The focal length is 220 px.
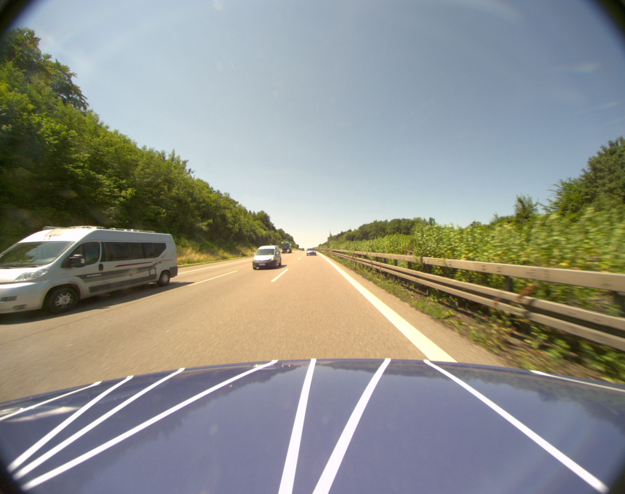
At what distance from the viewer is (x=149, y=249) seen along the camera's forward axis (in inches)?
360

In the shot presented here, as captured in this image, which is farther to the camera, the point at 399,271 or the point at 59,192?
the point at 59,192

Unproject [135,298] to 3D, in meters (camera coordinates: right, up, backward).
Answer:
(-6.75, -1.83, -8.30)

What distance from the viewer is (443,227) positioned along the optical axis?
45487 mm

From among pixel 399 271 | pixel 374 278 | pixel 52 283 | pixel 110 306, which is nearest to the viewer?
pixel 52 283

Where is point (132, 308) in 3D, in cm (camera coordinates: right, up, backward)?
(-551, -180, -669)

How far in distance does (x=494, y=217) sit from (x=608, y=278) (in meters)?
38.8

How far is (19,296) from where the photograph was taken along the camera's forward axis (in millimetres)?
5351

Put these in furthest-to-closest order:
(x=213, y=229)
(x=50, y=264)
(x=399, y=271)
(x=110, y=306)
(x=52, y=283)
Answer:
(x=213, y=229) > (x=399, y=271) > (x=110, y=306) > (x=50, y=264) > (x=52, y=283)

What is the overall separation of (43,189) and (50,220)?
3.54 metres

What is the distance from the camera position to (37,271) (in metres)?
5.89

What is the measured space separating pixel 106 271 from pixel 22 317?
84.4 inches

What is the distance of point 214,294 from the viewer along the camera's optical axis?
838 centimetres

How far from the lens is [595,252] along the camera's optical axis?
165 inches

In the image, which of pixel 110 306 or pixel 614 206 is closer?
pixel 110 306

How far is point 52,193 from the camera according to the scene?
18838 mm

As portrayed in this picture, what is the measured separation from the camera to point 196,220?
3961cm

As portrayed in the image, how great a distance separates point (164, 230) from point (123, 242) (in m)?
27.6

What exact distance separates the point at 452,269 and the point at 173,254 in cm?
1145

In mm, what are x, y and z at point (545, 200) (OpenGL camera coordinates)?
(26467, 5585, -25101)

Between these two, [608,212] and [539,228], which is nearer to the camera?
[608,212]

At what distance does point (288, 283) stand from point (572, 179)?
3356 centimetres

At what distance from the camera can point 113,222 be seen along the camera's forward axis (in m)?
23.1
